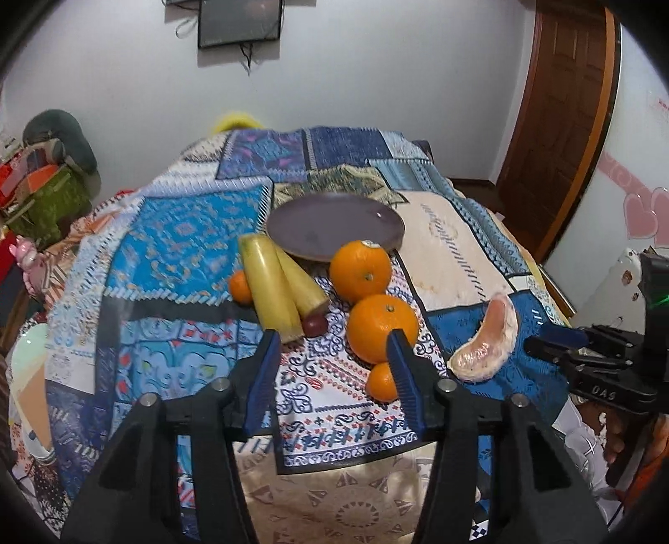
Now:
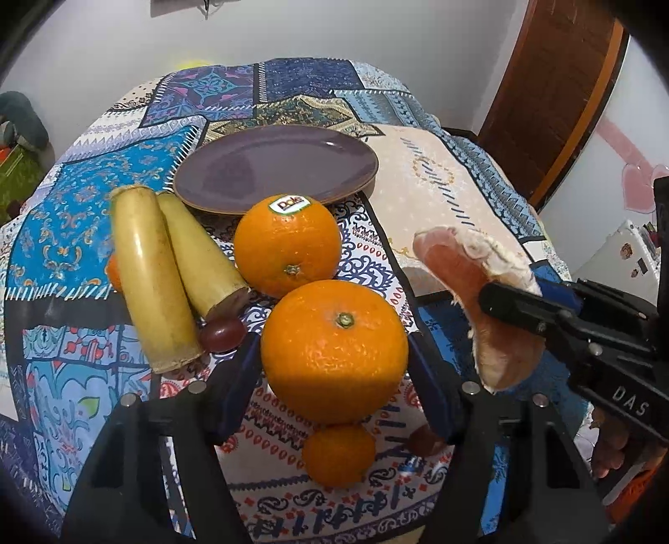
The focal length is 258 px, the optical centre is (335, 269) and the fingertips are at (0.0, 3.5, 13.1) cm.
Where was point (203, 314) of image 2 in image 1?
[305, 313]
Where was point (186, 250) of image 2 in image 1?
[292, 276]
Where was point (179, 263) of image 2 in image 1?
[289, 283]
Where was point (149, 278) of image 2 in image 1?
[276, 289]
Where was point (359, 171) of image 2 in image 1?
[393, 235]
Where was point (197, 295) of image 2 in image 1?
[301, 302]
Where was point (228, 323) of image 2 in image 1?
[317, 320]
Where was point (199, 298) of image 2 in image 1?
[303, 303]
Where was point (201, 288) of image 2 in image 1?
[304, 298]
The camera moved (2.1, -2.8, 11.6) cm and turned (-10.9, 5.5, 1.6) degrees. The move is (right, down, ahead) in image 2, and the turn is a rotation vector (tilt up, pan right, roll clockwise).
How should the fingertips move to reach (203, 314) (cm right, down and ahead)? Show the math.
In image 1: (305, 313)
Lens distortion: too large to triangulate
Depth by eye ≈ 12.7 cm
Right of the camera ≈ -7.3 cm
Down from the camera ≈ 2.5 cm
Offset = (right, down, depth) − fingertips = (-7.3, 2.5, 12.7) − (0.0, 3.5, 13.1) = (-7.3, -1.0, -0.4) cm
Would the fingertips close on that exact spot? no
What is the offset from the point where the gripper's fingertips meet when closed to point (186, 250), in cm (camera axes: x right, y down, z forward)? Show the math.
In image 1: (292, 276)
Lens distortion: too large to triangulate
Depth by eye ≈ 13.5 cm
Right of the camera ≈ -8.9 cm
Down from the camera ≈ -1.1 cm
Offset = (right, down, depth) − fingertips = (-8.9, -1.1, 13.5) − (0.0, 3.5, 13.1) = (-8.9, -4.6, 0.4) cm
Would the fingertips close on that exact spot? no
